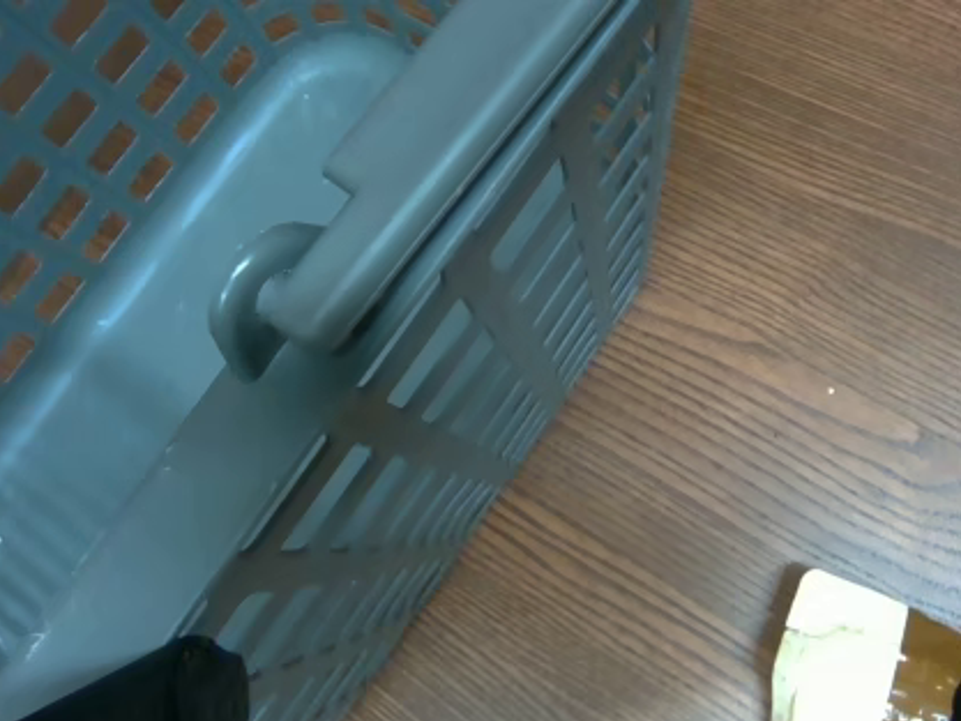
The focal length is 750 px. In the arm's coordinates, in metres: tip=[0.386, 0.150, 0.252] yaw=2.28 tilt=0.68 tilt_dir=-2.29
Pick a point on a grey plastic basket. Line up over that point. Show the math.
Grey plastic basket: pixel (139, 222)
Spot straight below the gripper: (649, 609)
Offset right in the picture ~ -0.253 m
Offset up in the picture ~ 0.186 m
Picture right, in the arm's axes = (cos(yaw), sin(yaw)) = (cos(2.28), sin(2.28)) = (-0.651, 0.759)
Picture up, in the arm's axes = (-sin(yaw), cos(yaw)) = (-0.759, -0.651)
Move = offset right * picture right + offset up * picture up = -0.253 * (-0.651, 0.759) + 0.186 * (-0.759, -0.651) = (0.024, -0.313) m
Target = tip + move = (0.386, 0.150) + (0.024, -0.313) = (0.410, -0.163) m
Length of the move = sqrt(0.024**2 + (-0.313)**2) = 0.314 m
Already lined up (within 0.02 m)? 0.314 >= 0.02, so no
